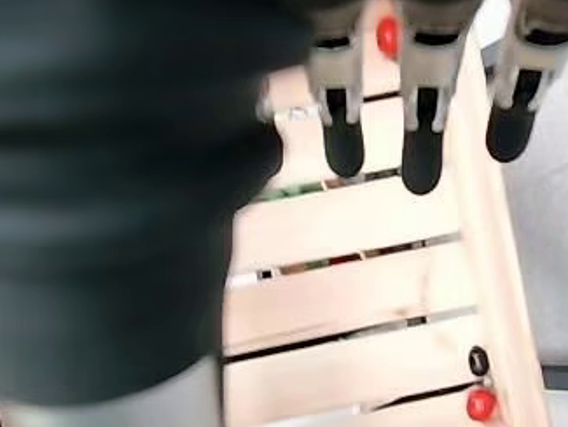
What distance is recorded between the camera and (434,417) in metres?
0.487

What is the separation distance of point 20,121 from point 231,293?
0.449m

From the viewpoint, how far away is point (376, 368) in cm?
49.5

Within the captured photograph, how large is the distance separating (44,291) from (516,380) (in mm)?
424

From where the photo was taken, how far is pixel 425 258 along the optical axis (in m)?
0.512

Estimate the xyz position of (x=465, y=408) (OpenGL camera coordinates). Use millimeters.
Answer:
(172, -184, -489)

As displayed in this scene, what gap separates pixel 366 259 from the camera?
1.661ft

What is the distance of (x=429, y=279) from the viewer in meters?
0.510

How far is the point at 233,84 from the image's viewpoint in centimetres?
5.9

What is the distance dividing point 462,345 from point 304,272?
168 mm

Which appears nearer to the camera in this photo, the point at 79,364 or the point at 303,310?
the point at 79,364

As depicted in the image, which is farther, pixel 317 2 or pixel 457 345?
pixel 457 345

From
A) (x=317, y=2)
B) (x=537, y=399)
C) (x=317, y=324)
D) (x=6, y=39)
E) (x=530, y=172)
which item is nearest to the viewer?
(x=6, y=39)

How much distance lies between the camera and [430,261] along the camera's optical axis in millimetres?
512

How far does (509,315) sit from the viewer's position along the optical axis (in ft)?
1.312

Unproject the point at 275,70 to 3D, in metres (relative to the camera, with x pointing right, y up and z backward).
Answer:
(-0.001, 0.015, -0.064)

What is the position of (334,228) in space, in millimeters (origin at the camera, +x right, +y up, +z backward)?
(46, -14, -506)

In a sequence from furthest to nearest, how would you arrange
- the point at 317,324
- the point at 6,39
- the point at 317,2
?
the point at 317,324, the point at 317,2, the point at 6,39

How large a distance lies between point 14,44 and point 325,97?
0.387ft

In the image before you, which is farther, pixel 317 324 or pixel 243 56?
pixel 317 324

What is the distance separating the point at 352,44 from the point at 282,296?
373 millimetres

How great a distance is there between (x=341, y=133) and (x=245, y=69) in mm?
118

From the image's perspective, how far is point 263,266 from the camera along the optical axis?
496 millimetres
